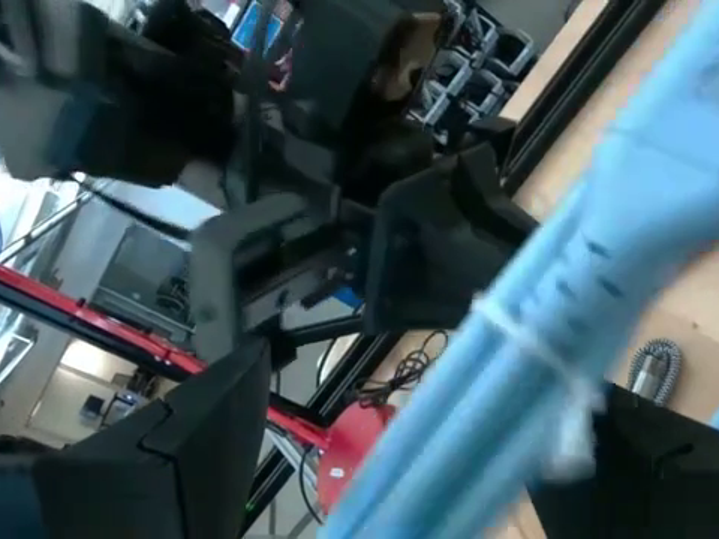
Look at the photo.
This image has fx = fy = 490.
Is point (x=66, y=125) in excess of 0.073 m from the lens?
Yes.

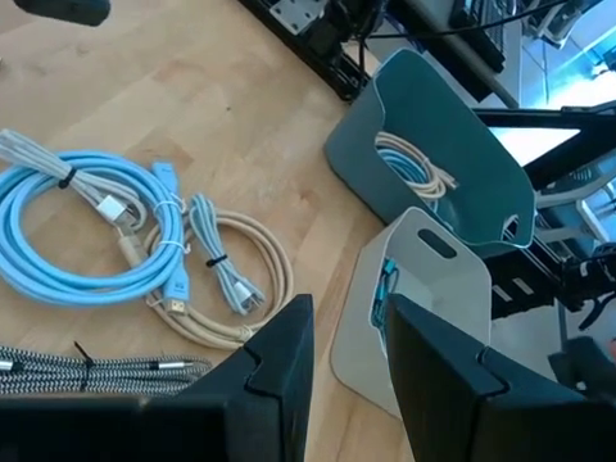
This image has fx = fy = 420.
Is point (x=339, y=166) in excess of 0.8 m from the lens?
No.

